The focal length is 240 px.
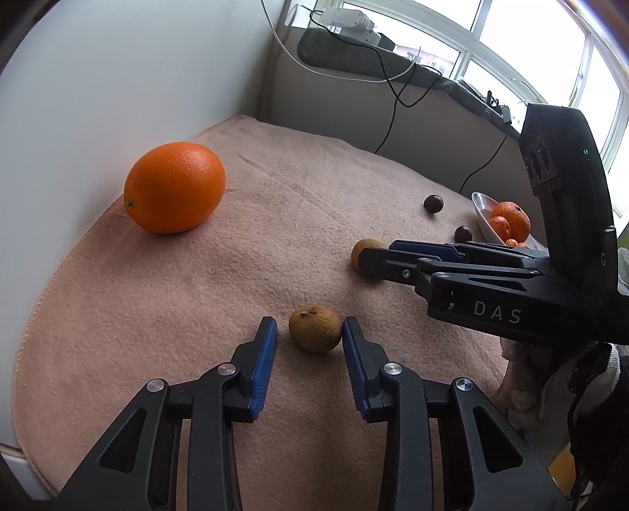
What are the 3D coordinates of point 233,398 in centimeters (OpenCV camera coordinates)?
(-2.5, 4.5, 6.7)

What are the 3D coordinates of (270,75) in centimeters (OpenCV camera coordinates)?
(-8.1, -37.9, 38.1)

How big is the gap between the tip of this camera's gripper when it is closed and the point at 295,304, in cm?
1.5

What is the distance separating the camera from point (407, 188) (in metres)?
0.290

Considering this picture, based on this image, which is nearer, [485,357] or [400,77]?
[485,357]

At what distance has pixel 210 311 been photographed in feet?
0.394

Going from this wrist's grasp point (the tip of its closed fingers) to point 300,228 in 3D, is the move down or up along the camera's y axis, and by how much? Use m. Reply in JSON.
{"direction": "up", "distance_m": 0.060}

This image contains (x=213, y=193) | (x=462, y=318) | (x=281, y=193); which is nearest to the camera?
(x=462, y=318)

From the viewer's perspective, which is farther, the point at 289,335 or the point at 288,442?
the point at 289,335

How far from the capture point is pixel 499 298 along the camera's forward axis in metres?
0.069

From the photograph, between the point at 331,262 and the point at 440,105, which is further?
the point at 440,105

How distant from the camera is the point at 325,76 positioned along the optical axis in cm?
37.2

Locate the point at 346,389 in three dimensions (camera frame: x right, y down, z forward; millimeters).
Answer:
(19, 65, 110)

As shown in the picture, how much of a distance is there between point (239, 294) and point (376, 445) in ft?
0.366

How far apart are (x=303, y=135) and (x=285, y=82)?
0.624 feet

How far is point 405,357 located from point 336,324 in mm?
56

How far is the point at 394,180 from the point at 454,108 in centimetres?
29.4

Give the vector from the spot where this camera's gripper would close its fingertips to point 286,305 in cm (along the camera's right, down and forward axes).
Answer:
(-1.3, -1.0, 0.6)

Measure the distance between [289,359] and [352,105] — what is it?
0.472 meters

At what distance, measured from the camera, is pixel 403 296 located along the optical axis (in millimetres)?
163

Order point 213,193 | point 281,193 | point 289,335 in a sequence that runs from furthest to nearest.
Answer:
point 281,193, point 213,193, point 289,335

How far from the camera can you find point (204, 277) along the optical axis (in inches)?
5.27

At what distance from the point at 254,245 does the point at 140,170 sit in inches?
3.60

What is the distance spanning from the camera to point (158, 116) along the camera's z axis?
0.155 m

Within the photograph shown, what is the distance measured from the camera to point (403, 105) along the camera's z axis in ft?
1.264

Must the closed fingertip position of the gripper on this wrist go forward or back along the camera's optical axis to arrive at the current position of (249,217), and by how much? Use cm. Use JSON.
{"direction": "forward", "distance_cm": 5.1}

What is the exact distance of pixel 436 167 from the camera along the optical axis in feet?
1.517
